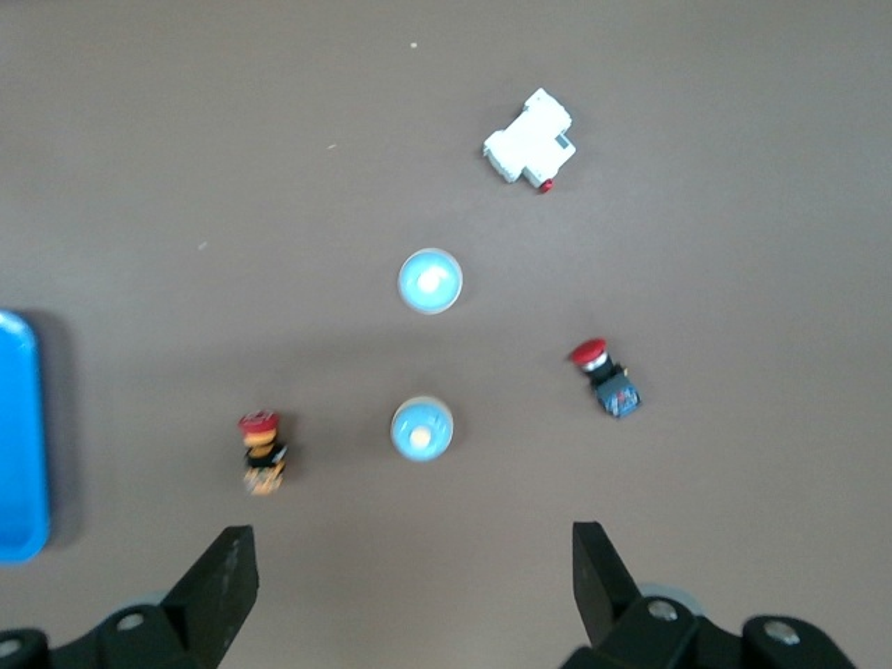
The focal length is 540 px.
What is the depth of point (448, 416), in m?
0.553
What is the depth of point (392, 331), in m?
0.559
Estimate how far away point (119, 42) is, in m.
0.529
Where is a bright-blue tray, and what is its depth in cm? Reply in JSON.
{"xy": [22, 459], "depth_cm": 57.6}
